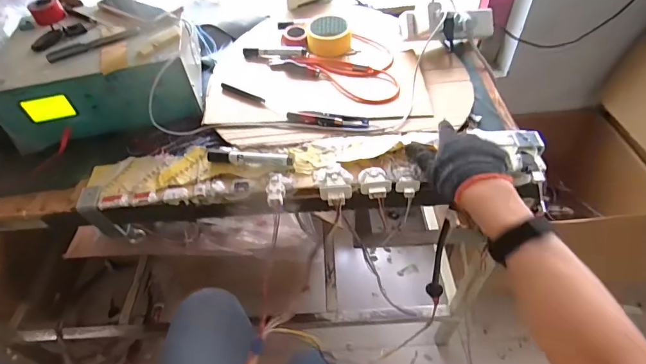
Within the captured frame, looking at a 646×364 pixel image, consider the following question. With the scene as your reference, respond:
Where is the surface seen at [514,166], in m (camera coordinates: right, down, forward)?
(0.269, -0.023, 0.550)

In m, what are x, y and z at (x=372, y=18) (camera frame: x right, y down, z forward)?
(0.111, -0.366, 0.849)

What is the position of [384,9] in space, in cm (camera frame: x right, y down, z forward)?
(14.1, -39.5, 86.7)

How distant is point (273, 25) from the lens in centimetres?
81.2

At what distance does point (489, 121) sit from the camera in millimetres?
649

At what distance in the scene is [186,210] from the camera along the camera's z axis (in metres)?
0.579

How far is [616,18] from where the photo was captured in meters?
1.031

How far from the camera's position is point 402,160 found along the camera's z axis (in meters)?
0.557

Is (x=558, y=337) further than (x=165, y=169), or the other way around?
(x=165, y=169)

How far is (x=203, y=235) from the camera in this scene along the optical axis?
888 mm

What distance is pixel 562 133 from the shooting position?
136.5 centimetres

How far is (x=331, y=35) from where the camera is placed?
77.0 centimetres

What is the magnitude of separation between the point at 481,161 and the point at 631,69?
0.998m

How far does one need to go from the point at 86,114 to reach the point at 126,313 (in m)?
0.617

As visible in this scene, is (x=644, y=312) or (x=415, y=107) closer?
(x=415, y=107)

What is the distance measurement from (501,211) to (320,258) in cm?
72.8

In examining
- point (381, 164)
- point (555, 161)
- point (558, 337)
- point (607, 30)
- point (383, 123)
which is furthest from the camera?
point (555, 161)

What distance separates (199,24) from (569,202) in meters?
1.331

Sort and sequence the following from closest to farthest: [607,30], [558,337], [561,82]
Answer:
[558,337] → [607,30] → [561,82]

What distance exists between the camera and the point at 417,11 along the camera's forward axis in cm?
84.0

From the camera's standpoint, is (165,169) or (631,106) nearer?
(165,169)

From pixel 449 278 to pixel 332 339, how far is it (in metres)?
0.438

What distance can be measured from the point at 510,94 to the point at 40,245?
153.1 centimetres
